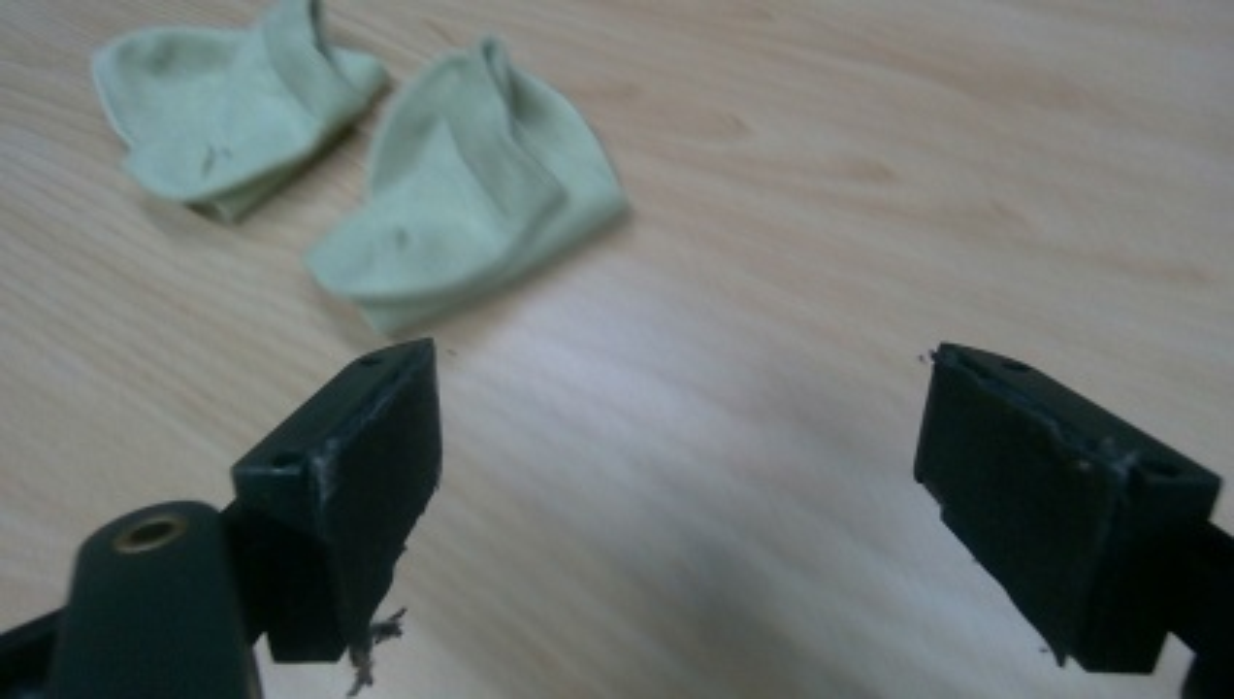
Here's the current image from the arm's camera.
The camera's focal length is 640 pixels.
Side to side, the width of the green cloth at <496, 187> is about 0.098 m.
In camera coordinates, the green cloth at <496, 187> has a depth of 0.184 m.
